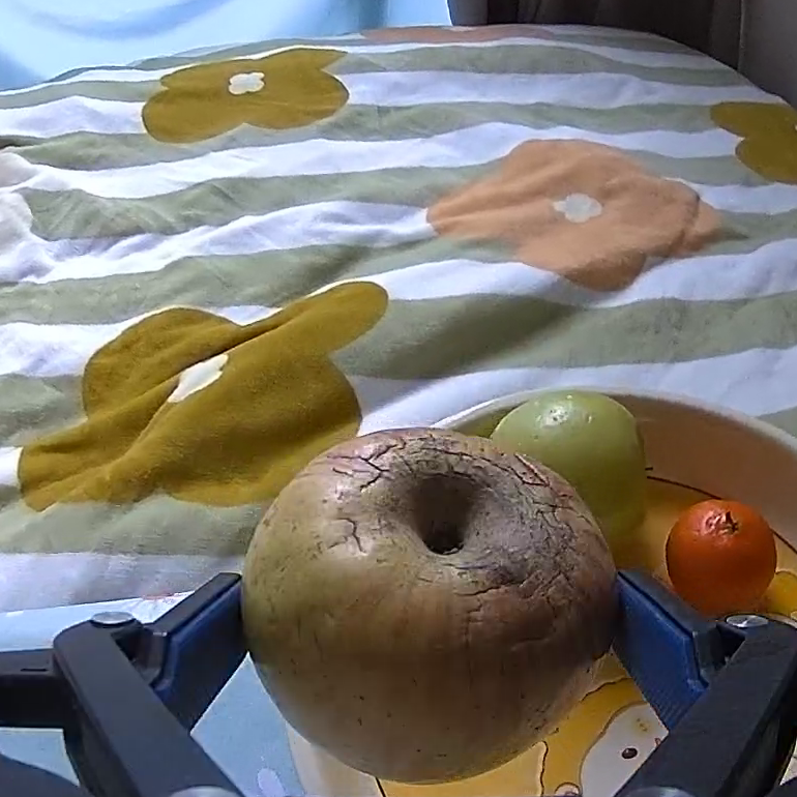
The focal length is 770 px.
1. If this image were projected onto a thin translucent screen, which side of the brown wrinkled apple seen at (427, 604) would the green apple seen at (583, 444) seem to be on, right or left, to someone standing behind the screen?
Left
2. For someone facing the camera, would it be right to tell them the green apple seen at (583, 444) is on their right compared to the small tangerine seen at (720, 558)?
Yes
3. If a grayscale depth render shows close things white and distant things black, which would be whiter, the brown wrinkled apple seen at (427, 604) or the green apple seen at (583, 444)?
The brown wrinkled apple
4. Which way, left or right in the camera view, would the brown wrinkled apple seen at (427, 604) need to slide to close the horizontal gap with the small tangerine seen at (720, 558)?
Right
5. If the brown wrinkled apple seen at (427, 604) gets picked up only if it is not closer to the camera than the small tangerine seen at (720, 558), does the brown wrinkled apple seen at (427, 604) get picked up?
No
